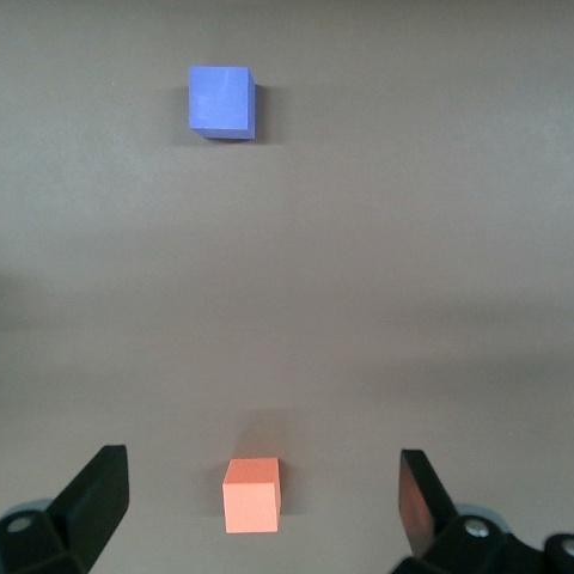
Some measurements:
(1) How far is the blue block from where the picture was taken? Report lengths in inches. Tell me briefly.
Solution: It's 17.9 in away.
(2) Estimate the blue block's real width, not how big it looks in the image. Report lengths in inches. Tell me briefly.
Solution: Maybe 2.5 in.
